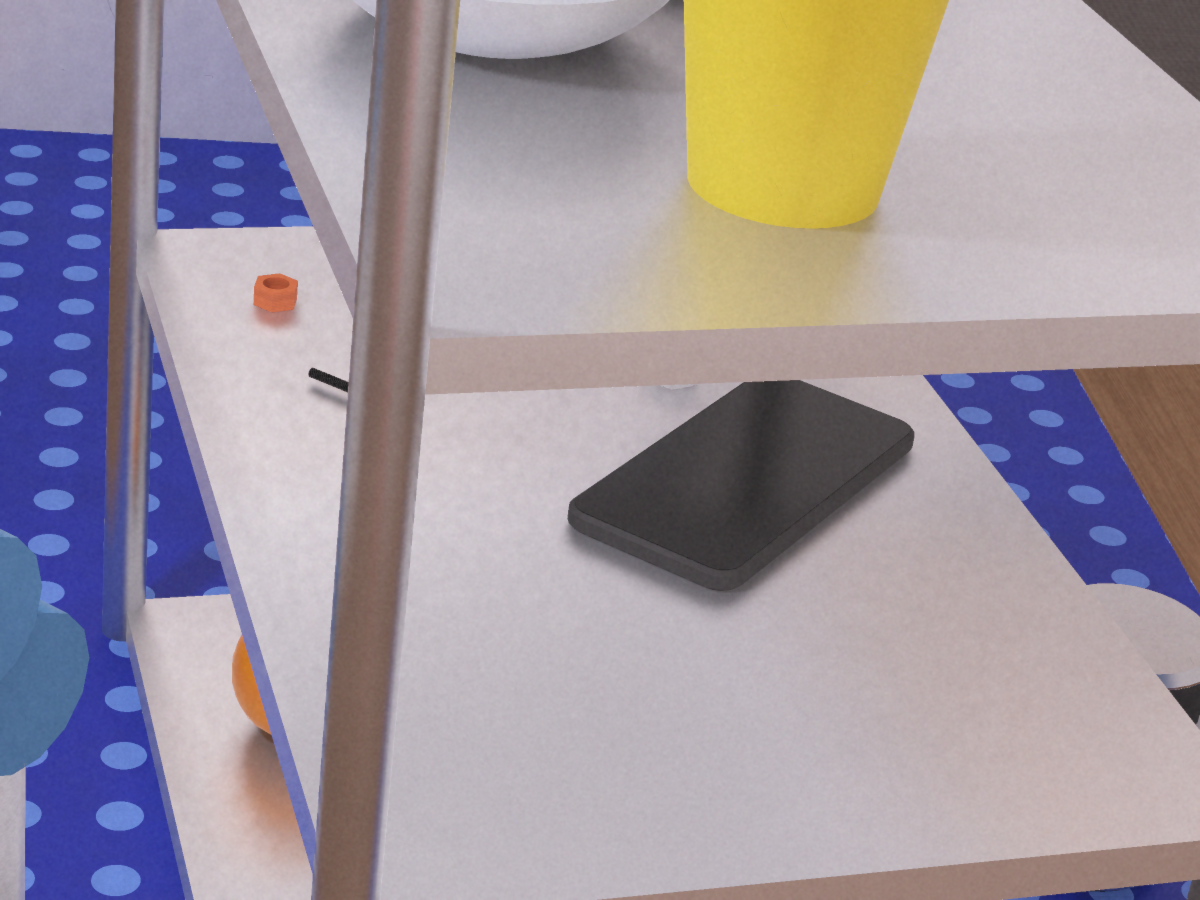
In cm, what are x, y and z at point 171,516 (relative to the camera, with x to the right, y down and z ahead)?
(-20.6, 3.2, 128.4)

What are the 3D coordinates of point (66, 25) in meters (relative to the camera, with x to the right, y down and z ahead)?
(-0.325, -0.258, 1.625)

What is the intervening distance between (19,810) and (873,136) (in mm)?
364

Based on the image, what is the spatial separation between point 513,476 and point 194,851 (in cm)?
21.2

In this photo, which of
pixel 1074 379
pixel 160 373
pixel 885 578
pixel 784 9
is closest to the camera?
pixel 784 9

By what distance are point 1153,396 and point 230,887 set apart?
2411mm

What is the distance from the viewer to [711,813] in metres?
0.799

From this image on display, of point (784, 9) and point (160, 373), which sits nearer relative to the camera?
point (784, 9)

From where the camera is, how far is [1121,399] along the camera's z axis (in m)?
3.265

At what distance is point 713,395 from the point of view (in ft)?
3.379

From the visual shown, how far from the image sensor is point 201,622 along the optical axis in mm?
1181

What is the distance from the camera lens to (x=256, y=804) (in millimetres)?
1073

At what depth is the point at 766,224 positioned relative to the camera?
0.730 meters

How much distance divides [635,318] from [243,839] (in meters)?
0.450

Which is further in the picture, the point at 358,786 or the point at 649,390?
the point at 649,390

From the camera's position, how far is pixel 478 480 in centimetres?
95.4

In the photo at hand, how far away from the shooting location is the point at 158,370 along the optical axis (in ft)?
4.619

